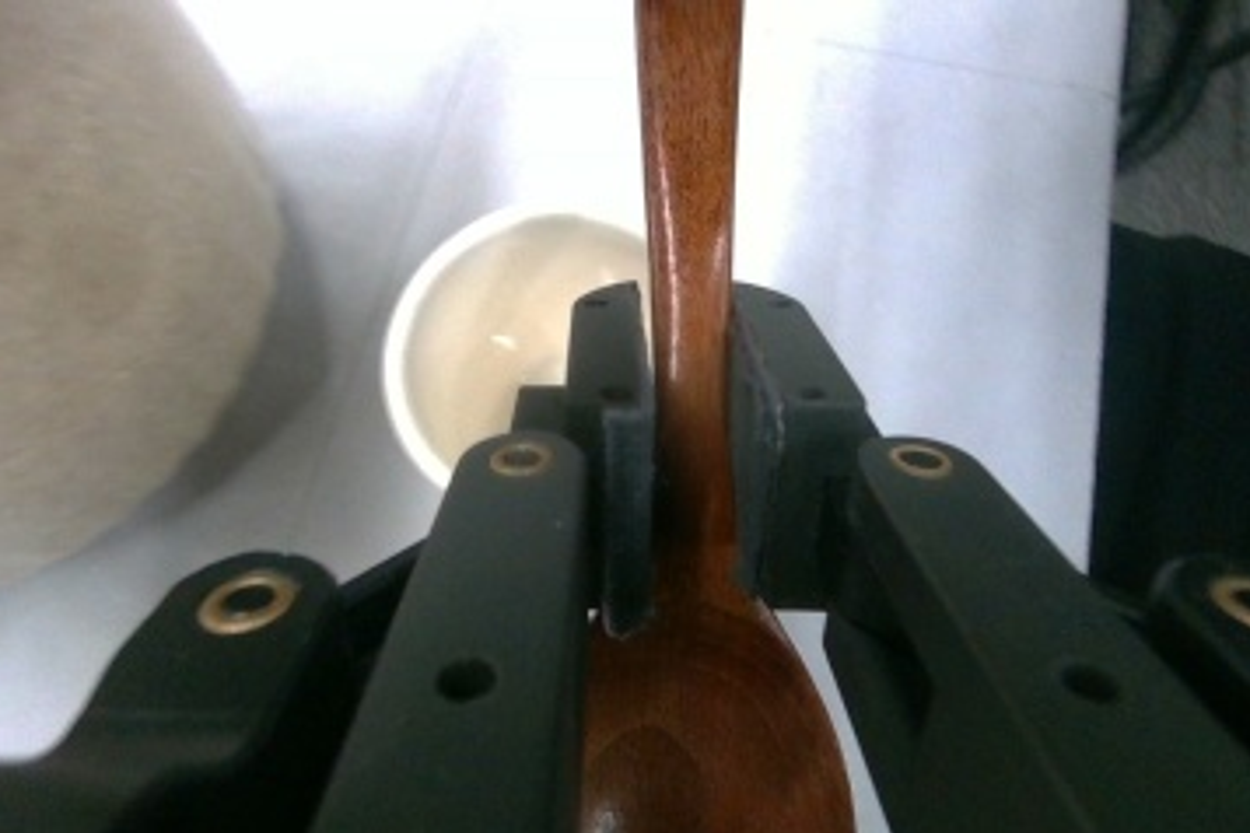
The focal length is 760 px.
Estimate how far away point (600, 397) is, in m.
0.090
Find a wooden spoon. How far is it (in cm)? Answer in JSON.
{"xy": [712, 743], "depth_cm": 9.6}
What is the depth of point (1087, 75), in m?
0.234
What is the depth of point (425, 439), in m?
0.136
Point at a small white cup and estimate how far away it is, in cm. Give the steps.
Pixel: (481, 323)
Endpoints: (391, 409), (604, 222)
Size in the image = √((604 - 391)² + (409 - 222)²) = 283 px
Actual size ≈ 5.4 cm
Depth = focal length × actual size / size in the image = 760 × 5.4 / 283 = 14.5 cm
